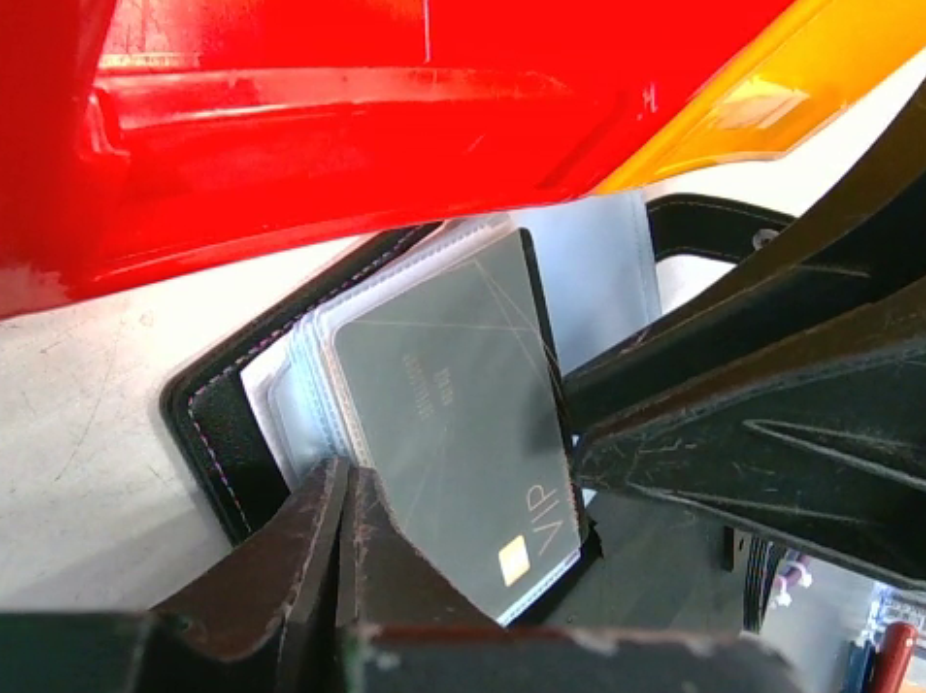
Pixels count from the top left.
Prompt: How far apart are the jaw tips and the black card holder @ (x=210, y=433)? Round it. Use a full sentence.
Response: The black card holder @ (x=210, y=433) sits 0.03m from the gripper's fingertips.

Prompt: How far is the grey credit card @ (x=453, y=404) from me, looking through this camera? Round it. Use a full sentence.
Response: The image puts the grey credit card @ (x=453, y=404) at a depth of 0.16m.

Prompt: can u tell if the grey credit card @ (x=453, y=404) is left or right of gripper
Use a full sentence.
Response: To bring the tool in line with the grey credit card @ (x=453, y=404), nudge it right.

